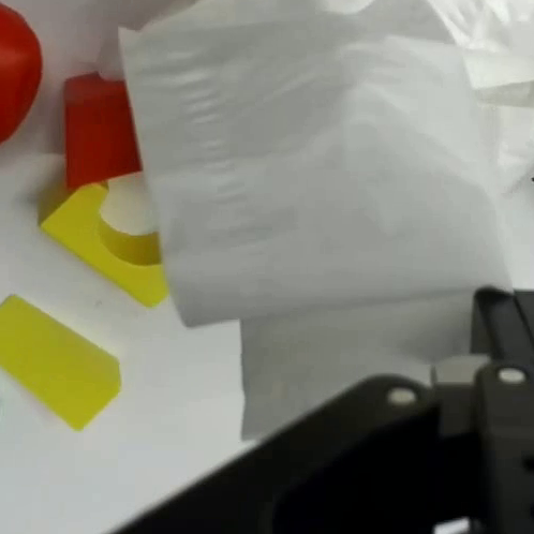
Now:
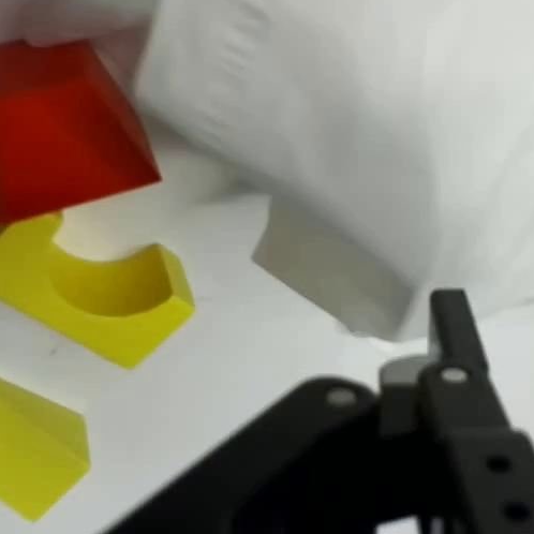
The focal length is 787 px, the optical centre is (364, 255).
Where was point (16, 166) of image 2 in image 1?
[79, 150]
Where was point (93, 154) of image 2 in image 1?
[127, 144]
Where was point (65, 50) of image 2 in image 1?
[113, 81]
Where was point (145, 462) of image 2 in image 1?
[164, 405]
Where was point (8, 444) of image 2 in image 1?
[63, 371]
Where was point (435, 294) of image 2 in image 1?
moved
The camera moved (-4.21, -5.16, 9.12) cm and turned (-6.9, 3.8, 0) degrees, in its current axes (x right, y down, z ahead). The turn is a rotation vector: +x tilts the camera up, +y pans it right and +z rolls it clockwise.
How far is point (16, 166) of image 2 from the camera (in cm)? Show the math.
Same point in image 1: (79, 150)
Lens distortion: small
Corrected for the turn = (79, 150) rotated by (6.9, -3.8, 0) degrees = (11, 47)
Shift in y = 47 − 166 = -119 px
Pixels from centre = 47 − 255 = -208 px
Depth = (focal length × move down − pixels from centre × move ahead) / shift = (787 × (-5.16) − (-208) × 9.12) / (-119) = (-4060.92 − (-1896.96)) / (-119) = -2163.96 / (-119) = 18.2 cm
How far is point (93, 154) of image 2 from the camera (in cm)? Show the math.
Same point in image 1: (127, 144)
Lens distortion: small
Corrected for the turn = (127, 144) rotated by (6.9, -3.8, 0) degrees = (62, 41)
Shift in y = 41 − 154 = -113 px
Pixels from centre = 41 − 255 = -214 px
Depth = (focal length × move down − pixels from centre × move ahead) / shift = (787 × (-5.16) − (-214) × 9.12) / (-113) = (-4060.92 − (-1951.68)) / (-113) = -2109.24 / (-113) = 18.7 cm
